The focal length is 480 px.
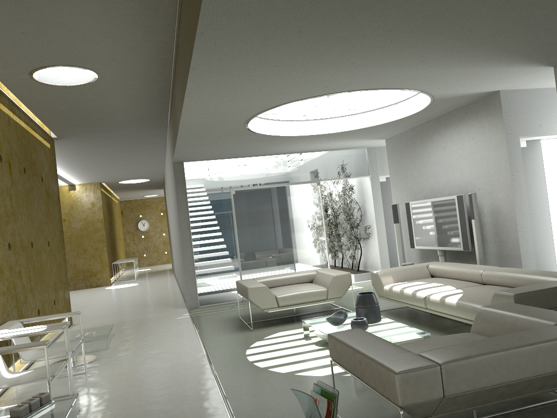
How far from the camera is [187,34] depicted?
12.6ft

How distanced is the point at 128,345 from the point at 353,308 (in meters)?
3.16

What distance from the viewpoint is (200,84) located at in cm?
439

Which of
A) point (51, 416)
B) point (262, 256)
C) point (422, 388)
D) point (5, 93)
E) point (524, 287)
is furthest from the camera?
point (262, 256)

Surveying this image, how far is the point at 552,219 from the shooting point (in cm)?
630

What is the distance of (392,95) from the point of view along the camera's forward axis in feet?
22.3

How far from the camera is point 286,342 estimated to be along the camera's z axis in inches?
217

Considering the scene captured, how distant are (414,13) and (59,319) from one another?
6.80 metres

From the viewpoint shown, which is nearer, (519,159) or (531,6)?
(531,6)

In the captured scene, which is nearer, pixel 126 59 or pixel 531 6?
pixel 531 6

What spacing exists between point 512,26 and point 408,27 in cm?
92

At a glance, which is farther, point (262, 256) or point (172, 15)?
point (262, 256)

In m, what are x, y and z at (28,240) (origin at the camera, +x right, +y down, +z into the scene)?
(-3.24, 0.41, 6.25)

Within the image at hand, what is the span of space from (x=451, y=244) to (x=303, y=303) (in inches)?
91.9

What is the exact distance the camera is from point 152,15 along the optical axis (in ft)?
13.9

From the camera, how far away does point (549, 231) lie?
6277mm

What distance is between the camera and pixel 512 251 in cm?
609

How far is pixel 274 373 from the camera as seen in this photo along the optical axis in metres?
4.43

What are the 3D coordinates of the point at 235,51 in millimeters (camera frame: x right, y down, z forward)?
(-326, -1196, 3678)

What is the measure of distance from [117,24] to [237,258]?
547 cm

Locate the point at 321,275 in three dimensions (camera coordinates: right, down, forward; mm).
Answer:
(629, 982, 7108)

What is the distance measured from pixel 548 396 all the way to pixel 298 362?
7.17 ft

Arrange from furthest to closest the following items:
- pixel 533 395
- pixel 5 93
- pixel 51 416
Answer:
pixel 5 93 > pixel 51 416 > pixel 533 395
